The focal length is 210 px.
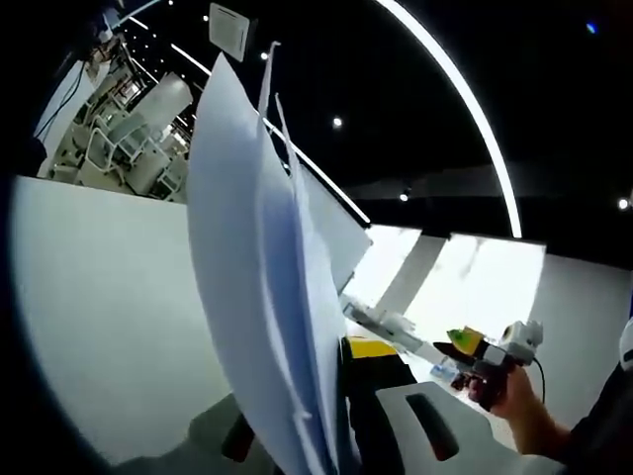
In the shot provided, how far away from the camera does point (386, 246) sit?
4318 millimetres

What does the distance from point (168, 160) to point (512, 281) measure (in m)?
5.337

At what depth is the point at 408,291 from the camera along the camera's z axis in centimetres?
313.7

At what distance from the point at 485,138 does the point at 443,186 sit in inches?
55.20

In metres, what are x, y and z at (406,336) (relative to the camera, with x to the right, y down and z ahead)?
(0.827, 1.142, 2.131)

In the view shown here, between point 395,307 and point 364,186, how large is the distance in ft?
7.784

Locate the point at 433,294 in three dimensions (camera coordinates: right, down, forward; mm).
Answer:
(1452, 831, 2779)

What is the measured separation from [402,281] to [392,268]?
42.6 centimetres

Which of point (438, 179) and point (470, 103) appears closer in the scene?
point (470, 103)

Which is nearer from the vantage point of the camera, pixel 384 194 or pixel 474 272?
pixel 474 272

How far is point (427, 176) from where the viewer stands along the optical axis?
2758 millimetres

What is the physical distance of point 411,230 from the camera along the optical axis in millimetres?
4115

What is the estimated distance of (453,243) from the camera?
10.214ft

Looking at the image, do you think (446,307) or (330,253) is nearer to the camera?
(330,253)

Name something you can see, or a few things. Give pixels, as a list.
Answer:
- papers (262, 297)

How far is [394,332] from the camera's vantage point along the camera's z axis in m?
2.424

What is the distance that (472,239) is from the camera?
2.871 m

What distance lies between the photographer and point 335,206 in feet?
4.962
